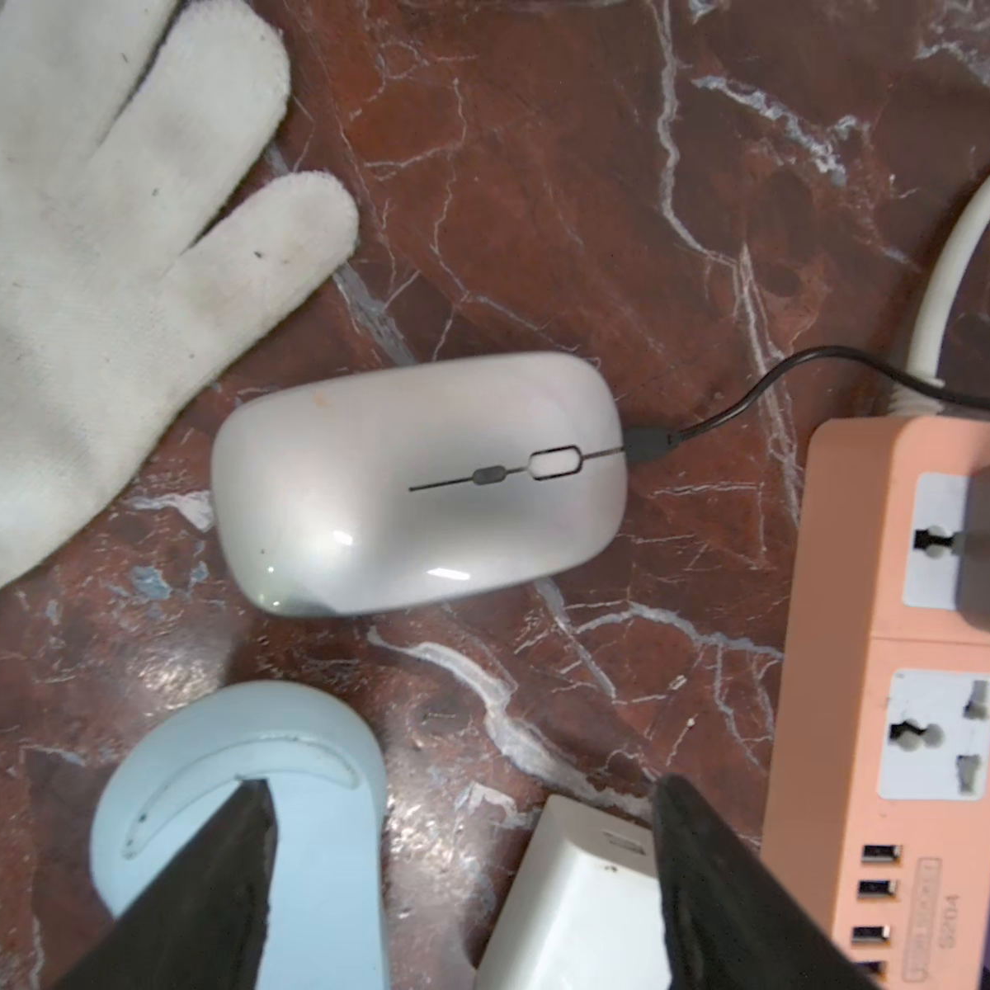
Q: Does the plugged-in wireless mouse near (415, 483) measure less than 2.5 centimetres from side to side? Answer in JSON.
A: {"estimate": false}
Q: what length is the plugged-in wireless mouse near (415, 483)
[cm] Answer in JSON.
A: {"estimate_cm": 10.6}
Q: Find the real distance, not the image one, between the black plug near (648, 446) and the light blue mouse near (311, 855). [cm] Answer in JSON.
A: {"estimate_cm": 13.0}
